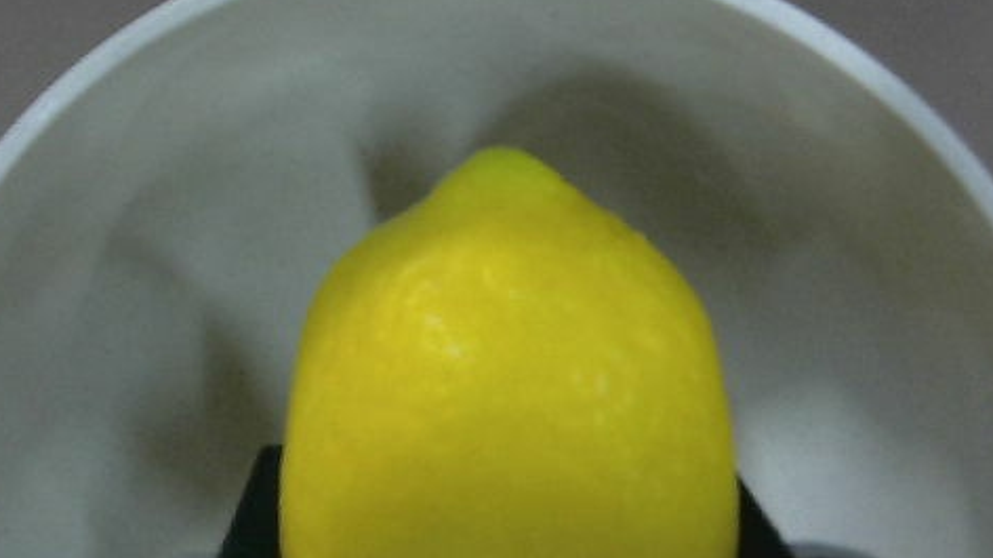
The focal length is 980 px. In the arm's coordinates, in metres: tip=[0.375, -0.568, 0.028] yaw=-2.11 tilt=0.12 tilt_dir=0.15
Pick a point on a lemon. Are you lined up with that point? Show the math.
Lemon: at (503, 415)
Spot straight below the gripper: (485, 432)
Error right in the picture ≈ 0.004 m
Error up in the picture ≈ 0.027 m
Picture right, in the arm's axes = (cos(yaw), sin(yaw)) = (cos(-2.11), sin(-2.11)) = (-0.513, -0.858)
Picture up, in the arm's axes = (-sin(yaw), cos(yaw)) = (0.858, -0.513)
Move = error right × picture right + error up × picture up = 0.004 × (-0.513, -0.858) + 0.027 × (0.858, -0.513) = (0.021, -0.017) m
New position = tip + move = (0.375, -0.568) + (0.021, -0.017) = (0.396, -0.585) m
Length of the move = √(0.021² + (-0.017)²) = 0.027 m
Lined up (within 0.02 m)? 0.027 ≥ 0.02, so no
